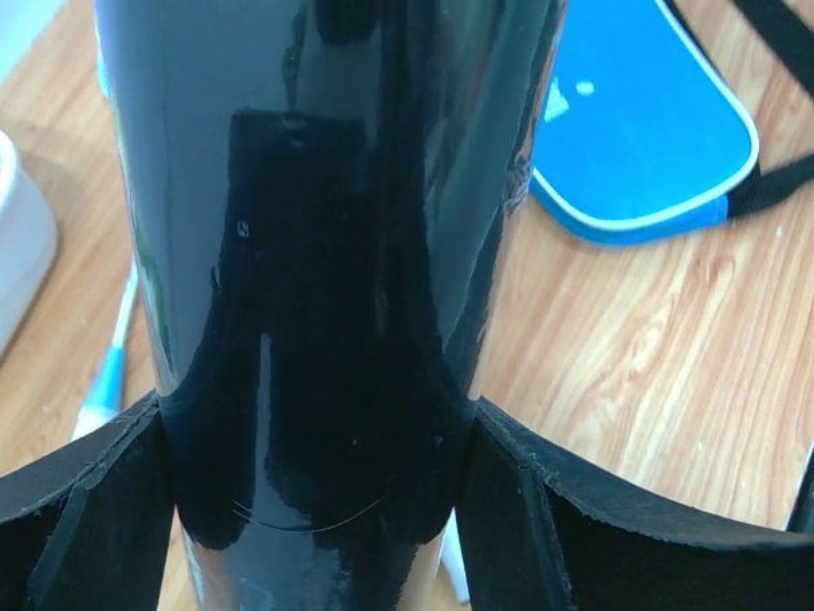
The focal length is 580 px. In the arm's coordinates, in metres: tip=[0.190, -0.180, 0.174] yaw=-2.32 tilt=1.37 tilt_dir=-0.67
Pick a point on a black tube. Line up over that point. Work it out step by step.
Black tube: at (326, 120)
Going straight down, the gripper lands at: (317, 396)
Error right in the picture ≈ 0.034 m
Error up in the picture ≈ -0.001 m
Picture right, in the arm's axes = (cos(yaw), sin(yaw)) = (cos(-2.32), sin(-2.32)) = (-0.681, -0.732)
Picture up, in the arm's axes = (-sin(yaw), cos(yaw)) = (0.732, -0.681)
Move = error right × picture right + error up × picture up = 0.034 × (-0.681, -0.732) + (-0.001) × (0.732, -0.681) = (-0.024, -0.024) m
Goal = tip + move = (0.190, -0.180) + (-0.024, -0.024) = (0.166, -0.204) m
Distance to move = √((-0.024)² + (-0.024)²) = 0.034 m
Lined up already (within 0.02 m)? 0.034 ≥ 0.02, so no
